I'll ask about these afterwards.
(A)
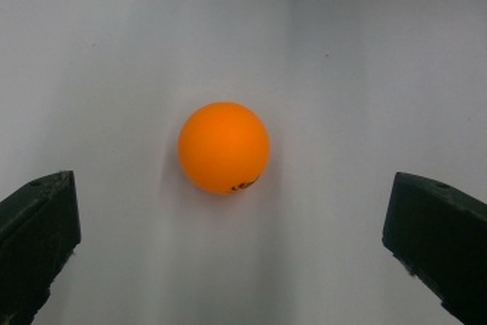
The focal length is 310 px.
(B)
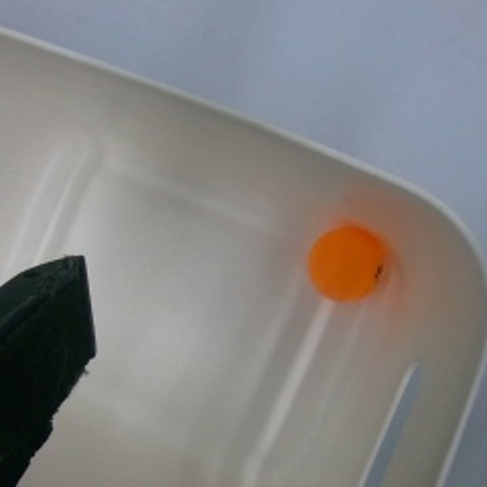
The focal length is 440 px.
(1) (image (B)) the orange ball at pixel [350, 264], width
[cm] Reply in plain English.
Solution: Around 4.2 centimetres, I'd say.
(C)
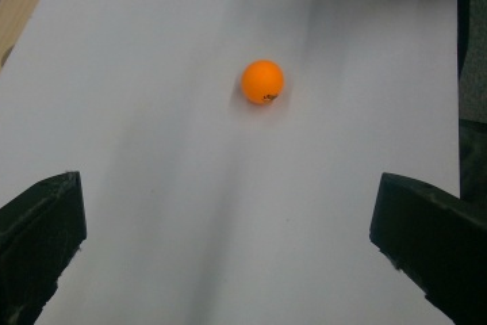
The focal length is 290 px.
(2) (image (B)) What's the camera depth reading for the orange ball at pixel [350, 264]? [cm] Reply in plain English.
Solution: Around 25.9 centimetres.
